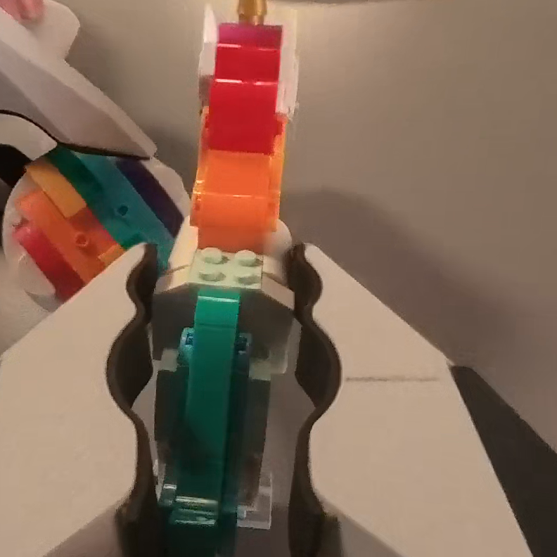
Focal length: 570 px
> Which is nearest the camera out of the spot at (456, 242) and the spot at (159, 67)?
The spot at (456, 242).
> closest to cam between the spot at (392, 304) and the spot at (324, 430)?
The spot at (324, 430).
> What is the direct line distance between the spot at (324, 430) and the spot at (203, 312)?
4.1 cm.
